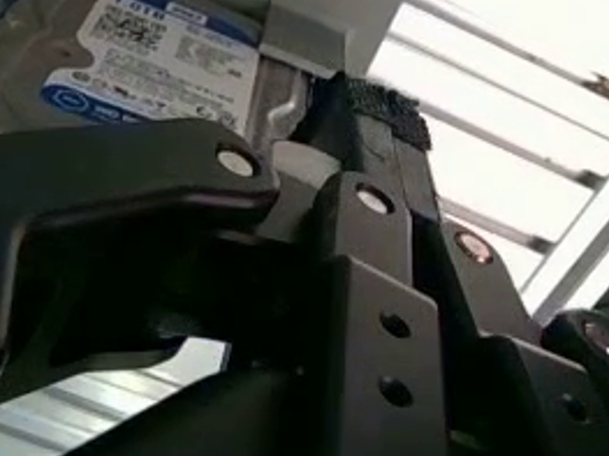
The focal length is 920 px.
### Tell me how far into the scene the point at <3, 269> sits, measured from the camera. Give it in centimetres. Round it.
Somewhere near 8 centimetres.

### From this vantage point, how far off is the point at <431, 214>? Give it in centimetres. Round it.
It's about 13 centimetres away.

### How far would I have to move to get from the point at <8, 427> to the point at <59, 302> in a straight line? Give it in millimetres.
444 millimetres

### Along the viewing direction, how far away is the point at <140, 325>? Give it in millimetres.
It's roughly 106 millimetres from the lens.

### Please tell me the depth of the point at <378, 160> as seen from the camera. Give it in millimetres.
Estimated at 142 millimetres.

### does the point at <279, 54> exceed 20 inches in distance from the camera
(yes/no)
No

